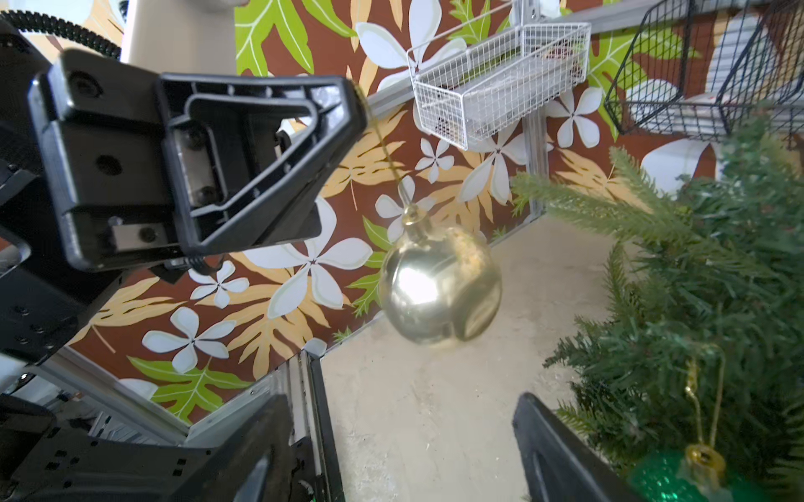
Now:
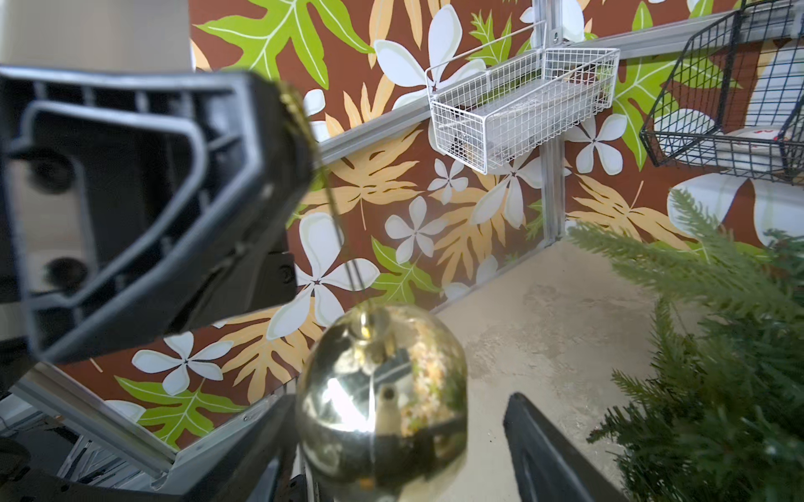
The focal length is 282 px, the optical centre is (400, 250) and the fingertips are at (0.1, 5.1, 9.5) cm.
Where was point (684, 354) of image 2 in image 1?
[630, 295]
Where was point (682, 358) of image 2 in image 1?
[628, 298]
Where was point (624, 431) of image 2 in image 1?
[573, 355]
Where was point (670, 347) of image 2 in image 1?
[619, 290]
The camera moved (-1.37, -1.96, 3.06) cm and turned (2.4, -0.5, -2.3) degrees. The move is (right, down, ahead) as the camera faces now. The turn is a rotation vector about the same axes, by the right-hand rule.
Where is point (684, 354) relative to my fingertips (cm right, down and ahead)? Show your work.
Match in image 1: (630, 295)
Lens distortion: small
Corrected for the turn = (630, 295) rotated by (-2.4, 0.5, 2.3) degrees = (634, 317)
Parallax in x = 634 - 684 = -50 px
Pixels from centre = 634 - 400 = 234 px
Depth = (focal length * move right - pixels from centre * move ahead) / parallax = (282 * (-1.37) - 234 * 3.06) / (-50) = (-386.34 - 716.04) / (-50) = -1102.38 / (-50) = 22.0 cm
Right of the camera ~ 22.2 cm
Down from the camera ~ 7.6 cm
From the fingertips = (right, down, depth) - fingertips = (22.2, 7.6, 22.0) - (0.1, 5.1, 9.5) = (22.1, 2.5, 12.5) cm
Would closing now pinch that exact spot? no
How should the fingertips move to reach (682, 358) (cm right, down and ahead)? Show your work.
Match in image 1: (628, 298)
Lens distortion: small
Corrected for the turn = (628, 298) rotated by (-2.4, 0.5, 2.3) degrees = (632, 320)
Parallax in x = 632 - 682 = -50 px
Pixels from centre = 632 - 400 = 232 px
Depth = (focal length * move right - pixels from centre * move ahead) / parallax = (282 * (-1.37) - 232 * 3.06) / (-50) = (-386.34 - 709.92) / (-50) = -1096.26 / (-50) = 21.9 cm
Right of the camera ~ 22.0 cm
Down from the camera ~ 7.9 cm
From the fingertips = (right, down, depth) - fingertips = (22.0, 7.9, 21.9) - (0.1, 5.1, 9.5) = (21.9, 2.8, 12.4) cm
Would closing now pinch that exact spot? no
